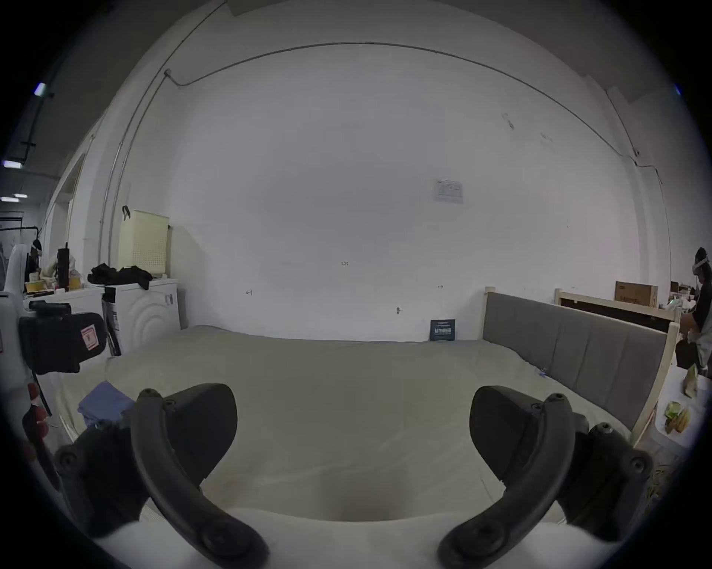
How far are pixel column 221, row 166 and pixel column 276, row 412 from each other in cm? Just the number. 166.5
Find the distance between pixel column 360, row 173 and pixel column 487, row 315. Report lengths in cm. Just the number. 121.5
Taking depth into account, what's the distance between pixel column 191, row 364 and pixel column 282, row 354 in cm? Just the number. 44.6
